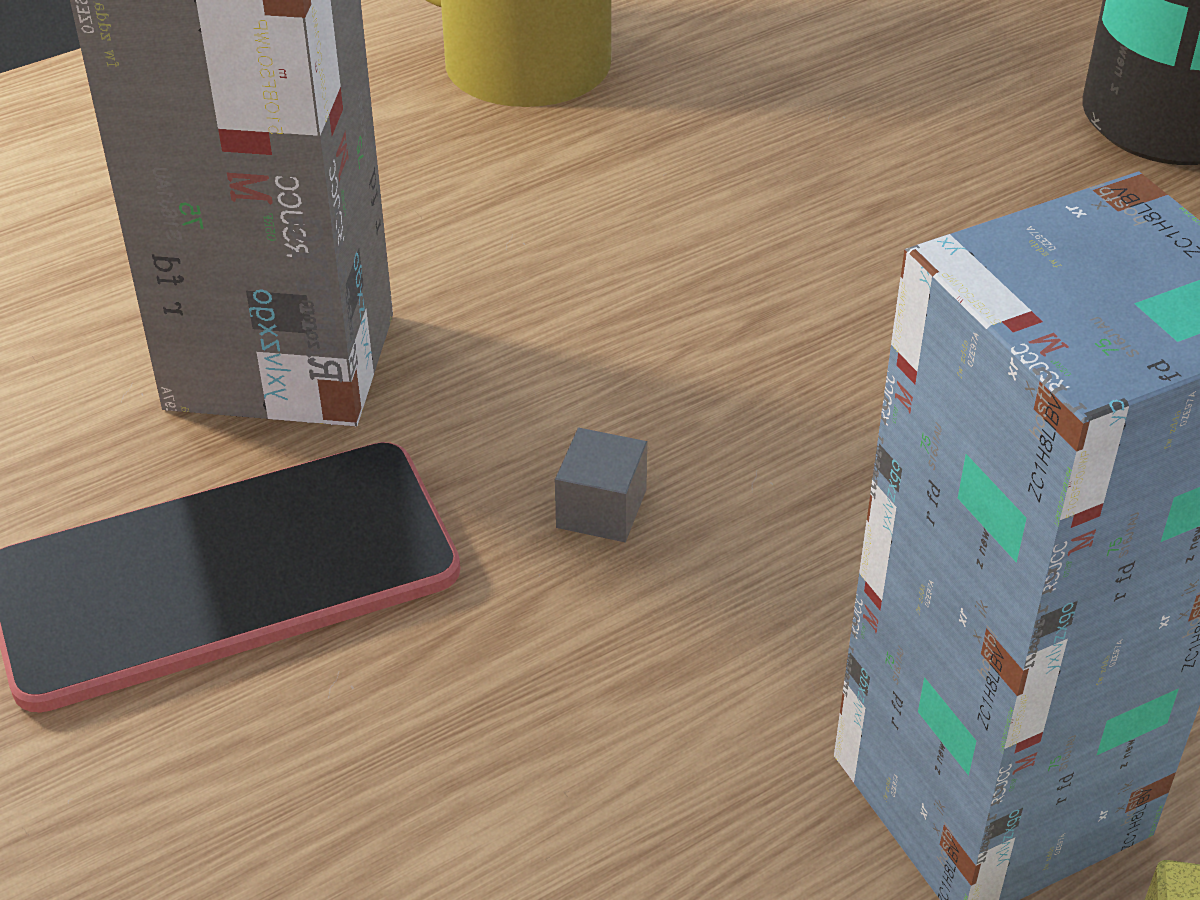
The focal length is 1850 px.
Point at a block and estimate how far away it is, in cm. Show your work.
Location: (601, 484)
Endpoints: (590, 534), (611, 434)
Span in the image = √((611 − 590)² + (534 − 434)²) = 102 px
Actual span ≈ 3.6 cm
Distance from the camera = focal length × actual span ÷ span in the image = 1850 × 3.6 ÷ 102 = 65.3 cm
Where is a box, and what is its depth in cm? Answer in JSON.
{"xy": [1033, 544], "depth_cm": 43.0}
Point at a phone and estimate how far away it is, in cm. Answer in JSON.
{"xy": [217, 574], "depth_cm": 62.4}
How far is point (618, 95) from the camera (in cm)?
85.0
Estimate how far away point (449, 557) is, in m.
0.63
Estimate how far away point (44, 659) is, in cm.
59.7
